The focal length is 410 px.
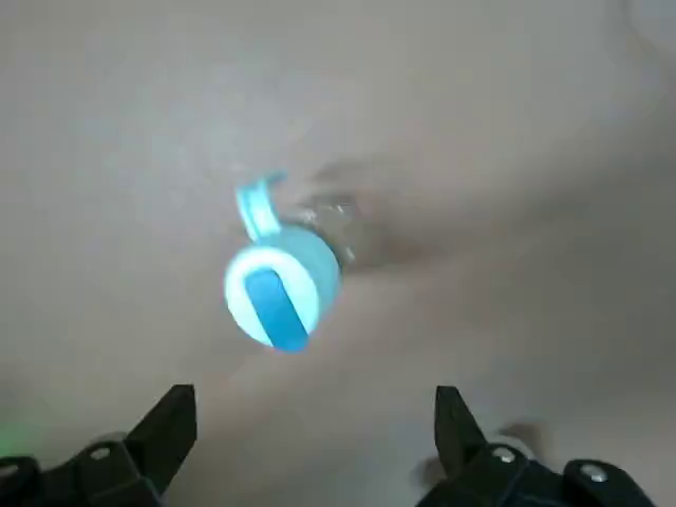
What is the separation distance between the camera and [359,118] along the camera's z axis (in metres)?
0.387

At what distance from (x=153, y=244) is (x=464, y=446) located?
1.340 ft

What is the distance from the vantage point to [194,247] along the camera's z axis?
433 mm

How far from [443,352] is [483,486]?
1.208 feet

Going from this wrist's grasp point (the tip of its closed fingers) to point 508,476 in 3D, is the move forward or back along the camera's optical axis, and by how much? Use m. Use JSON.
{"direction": "back", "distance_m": 0.069}

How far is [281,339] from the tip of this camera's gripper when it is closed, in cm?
8.4

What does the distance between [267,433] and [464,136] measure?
15.45 inches

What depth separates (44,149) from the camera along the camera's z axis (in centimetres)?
42.1

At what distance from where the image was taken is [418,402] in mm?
455

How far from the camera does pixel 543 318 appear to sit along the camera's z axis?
0.419m

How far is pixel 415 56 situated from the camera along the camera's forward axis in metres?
0.370

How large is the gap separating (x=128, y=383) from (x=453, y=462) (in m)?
0.473

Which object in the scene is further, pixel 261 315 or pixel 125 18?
pixel 125 18

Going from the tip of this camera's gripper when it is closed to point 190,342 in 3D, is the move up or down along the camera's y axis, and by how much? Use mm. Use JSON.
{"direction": "down", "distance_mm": 44}

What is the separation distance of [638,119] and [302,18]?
1.041 feet

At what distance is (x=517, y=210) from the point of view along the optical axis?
0.395 m

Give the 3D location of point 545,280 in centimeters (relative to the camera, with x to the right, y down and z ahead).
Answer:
(20.6, 2.1, 40.9)

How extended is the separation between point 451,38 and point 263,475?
52.0 centimetres

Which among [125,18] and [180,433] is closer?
[180,433]

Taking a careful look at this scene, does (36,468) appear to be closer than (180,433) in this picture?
Yes

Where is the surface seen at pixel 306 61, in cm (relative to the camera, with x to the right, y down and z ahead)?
(-3.1, -18.3, 37.8)

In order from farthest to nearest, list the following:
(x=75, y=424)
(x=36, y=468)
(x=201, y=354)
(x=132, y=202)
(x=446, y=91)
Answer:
(x=75, y=424) → (x=201, y=354) → (x=132, y=202) → (x=446, y=91) → (x=36, y=468)

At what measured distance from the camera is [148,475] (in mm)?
109

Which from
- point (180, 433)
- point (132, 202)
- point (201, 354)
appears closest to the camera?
point (180, 433)

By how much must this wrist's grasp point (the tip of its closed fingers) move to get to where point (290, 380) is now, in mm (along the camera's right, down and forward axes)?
(-47, 87, 307)

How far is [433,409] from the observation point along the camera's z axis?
45.6 cm

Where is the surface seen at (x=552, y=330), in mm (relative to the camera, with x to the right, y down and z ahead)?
(220, 73, 421)
